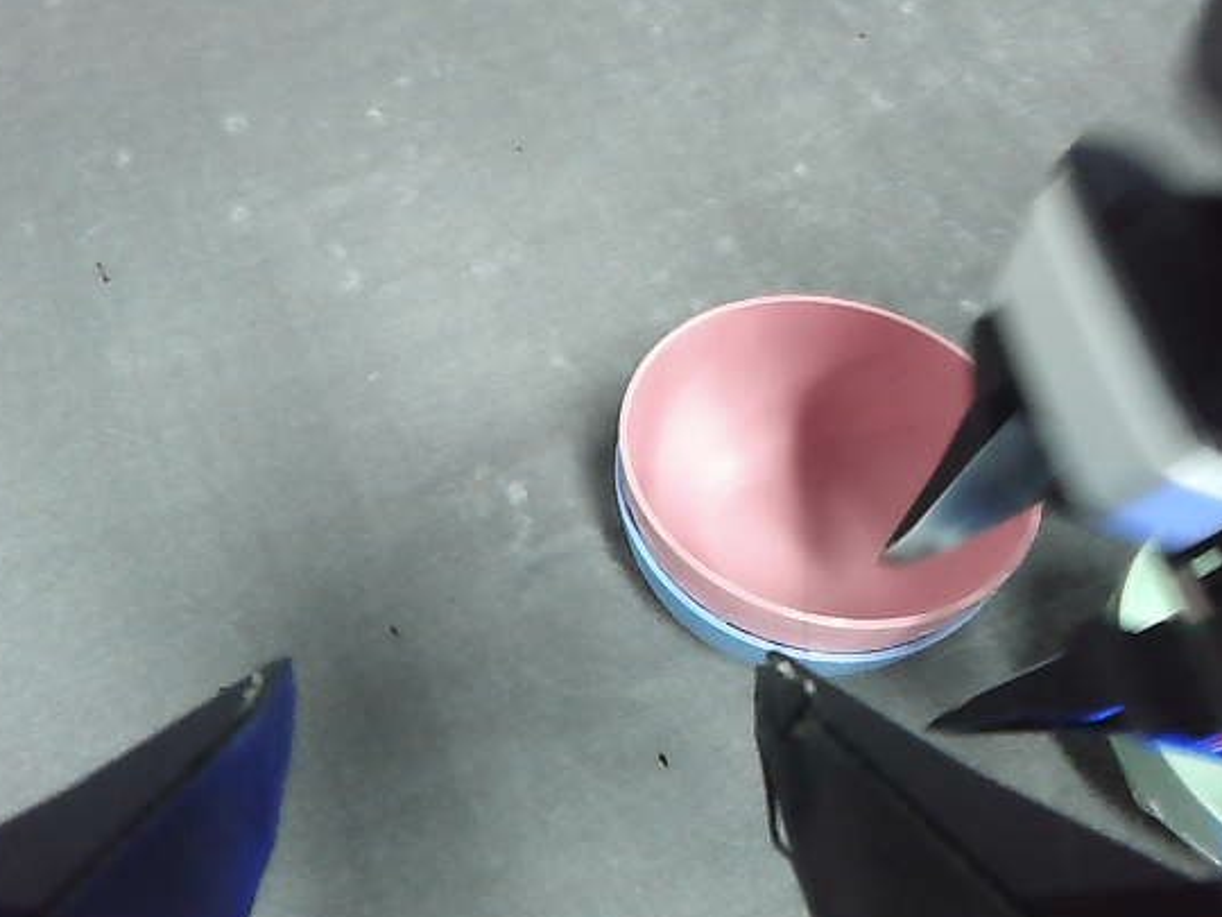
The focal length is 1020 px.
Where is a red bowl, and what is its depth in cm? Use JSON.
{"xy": [788, 422], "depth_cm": 45.5}
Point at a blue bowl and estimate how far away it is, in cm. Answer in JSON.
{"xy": [652, 569], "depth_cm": 39.7}
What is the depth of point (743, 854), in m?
0.39
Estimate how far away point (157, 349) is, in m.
0.52
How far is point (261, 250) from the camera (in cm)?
55.6
